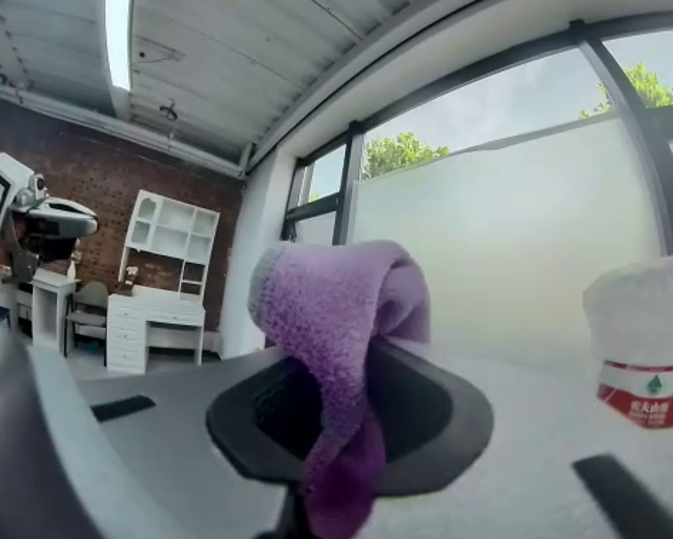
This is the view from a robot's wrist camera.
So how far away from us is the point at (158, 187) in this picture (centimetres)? 225.2 centimetres
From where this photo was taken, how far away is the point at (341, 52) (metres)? 1.104 metres
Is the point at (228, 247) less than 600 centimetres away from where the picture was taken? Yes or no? Yes
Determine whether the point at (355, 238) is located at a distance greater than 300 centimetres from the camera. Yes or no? No
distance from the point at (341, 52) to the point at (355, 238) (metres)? 1.431 metres
